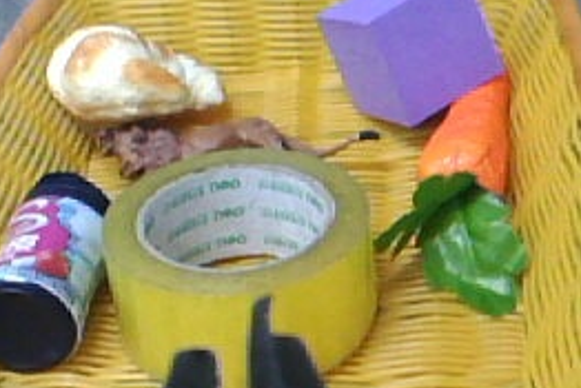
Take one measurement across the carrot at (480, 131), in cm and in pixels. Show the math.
Real span ≈ 3.3 cm
Edge pixels: (437, 127), (508, 134)
Span in the image = sqrt((508 - 437)^2 + (134 - 127)^2) = 71 px
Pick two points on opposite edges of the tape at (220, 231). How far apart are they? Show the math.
Real span ≈ 10.2 cm
Edge pixels: (110, 288), (370, 259)
Span in the image = sqrt((370 - 110)^2 + (288 - 259)^2) = 262 px
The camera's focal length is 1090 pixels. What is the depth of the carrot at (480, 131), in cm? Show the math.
Depth = focal length * real span / span in the image = 1090 * 3.3 / 71 = 50.7 cm
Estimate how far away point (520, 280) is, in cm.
47.0
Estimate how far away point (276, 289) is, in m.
0.400
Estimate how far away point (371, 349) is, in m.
0.447
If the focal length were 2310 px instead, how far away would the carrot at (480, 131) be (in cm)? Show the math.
Depth = focal length * real span / span in the image = 2310 * 3.3 / 71 = 107.4 cm
